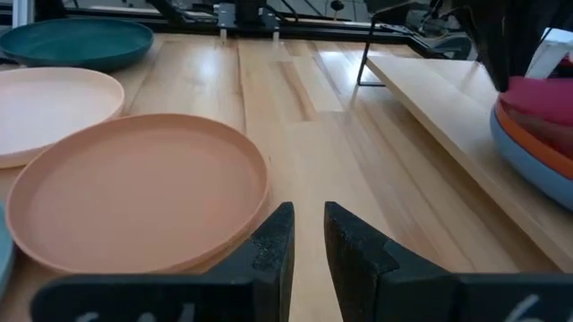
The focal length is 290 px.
Q1. how far away is pixel [272, 266] from the camera in this shot
(a) 6.1 cm (b) 10.9 cm
A1. (a) 6.1 cm

Q2. Say the depth of pixel [85, 247].
(a) 19.9 cm (b) 9.6 cm
A2. (a) 19.9 cm

Q3. How far is the terracotta plate near [134, 193] from where the picture was taken?
(a) 68.9 cm (b) 116.3 cm (c) 40.8 cm (d) 24.1 cm
A3. (d) 24.1 cm

Q4. Would you say pixel [397, 48] lies more than 30 cm from where the camera is?
(a) No (b) Yes
A4. (b) Yes

Q5. Checking: how far is pixel [85, 247] from the terracotta plate near [134, 193]?
(a) 2.7 cm (b) 5.5 cm
A5. (b) 5.5 cm

